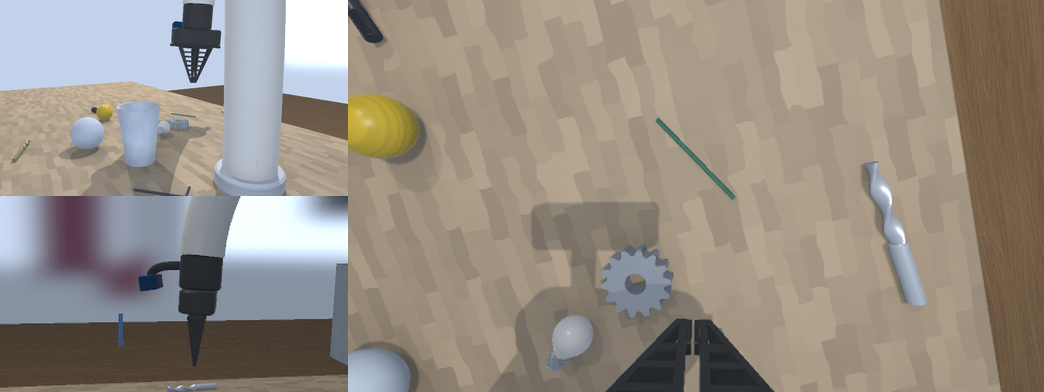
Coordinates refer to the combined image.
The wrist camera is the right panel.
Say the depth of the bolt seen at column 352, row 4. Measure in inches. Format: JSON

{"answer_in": 7.7}

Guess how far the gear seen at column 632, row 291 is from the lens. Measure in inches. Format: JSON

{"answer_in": 8.5}

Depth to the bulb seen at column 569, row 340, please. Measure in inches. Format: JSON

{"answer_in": 8.2}

